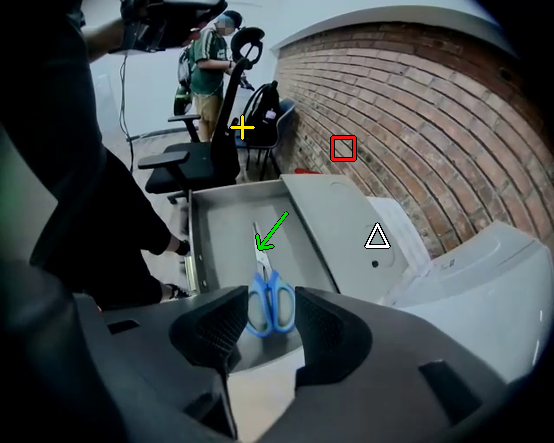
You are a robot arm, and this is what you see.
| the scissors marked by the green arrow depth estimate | 19 centimeters. |
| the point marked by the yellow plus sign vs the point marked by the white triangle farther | The point marked by the yellow plus sign. |
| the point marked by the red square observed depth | 60 centimeters. |
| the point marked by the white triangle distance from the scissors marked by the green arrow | 21 centimeters. |
